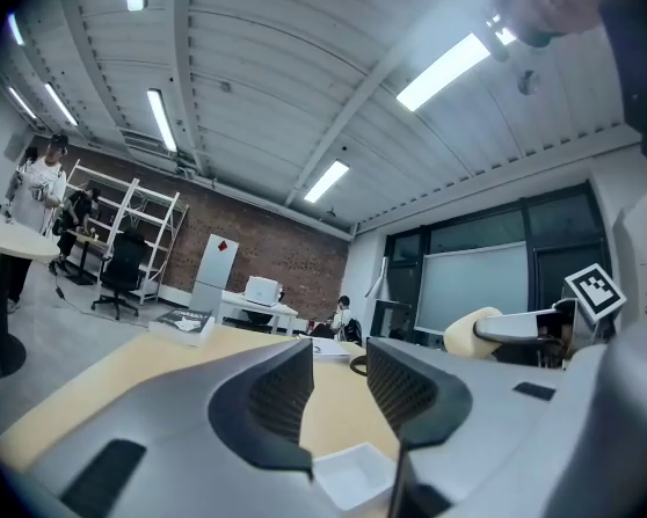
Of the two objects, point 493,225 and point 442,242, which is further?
point 442,242

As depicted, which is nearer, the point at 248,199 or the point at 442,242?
the point at 442,242

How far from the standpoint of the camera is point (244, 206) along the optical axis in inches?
143.81

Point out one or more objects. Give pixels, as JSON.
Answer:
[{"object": "soap", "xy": [460, 338]}]

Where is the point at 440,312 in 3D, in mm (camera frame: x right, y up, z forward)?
(1753, -832, 2274)

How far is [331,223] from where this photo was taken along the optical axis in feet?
14.89

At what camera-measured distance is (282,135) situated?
2.08 meters

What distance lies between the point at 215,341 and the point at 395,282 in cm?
334.3

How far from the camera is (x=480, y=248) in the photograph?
1908mm

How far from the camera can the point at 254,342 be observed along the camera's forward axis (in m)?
0.70

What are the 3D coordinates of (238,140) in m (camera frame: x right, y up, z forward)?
(-1.367, 1.833, 2.288)

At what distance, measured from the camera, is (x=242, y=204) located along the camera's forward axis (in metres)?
3.65

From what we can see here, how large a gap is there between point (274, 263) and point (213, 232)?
4.793 ft

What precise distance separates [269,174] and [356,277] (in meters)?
2.88

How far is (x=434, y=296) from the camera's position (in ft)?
8.01

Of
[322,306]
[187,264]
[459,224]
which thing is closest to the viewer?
[459,224]

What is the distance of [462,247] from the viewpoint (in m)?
2.28

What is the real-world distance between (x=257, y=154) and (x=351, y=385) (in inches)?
125.78
